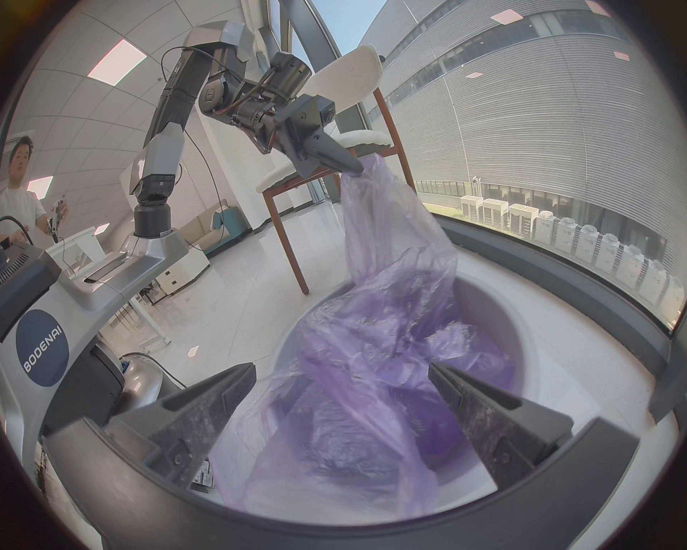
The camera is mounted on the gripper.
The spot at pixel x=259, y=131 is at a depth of 182 millimeters.
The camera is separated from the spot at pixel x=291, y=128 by 163 millimeters.
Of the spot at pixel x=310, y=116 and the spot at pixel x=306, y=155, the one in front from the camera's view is the spot at pixel x=310, y=116.
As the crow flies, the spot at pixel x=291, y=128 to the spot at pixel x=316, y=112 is 37 millimeters.
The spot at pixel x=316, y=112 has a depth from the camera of 166 millimeters.
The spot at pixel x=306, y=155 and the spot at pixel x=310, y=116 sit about 47 millimeters from each other.
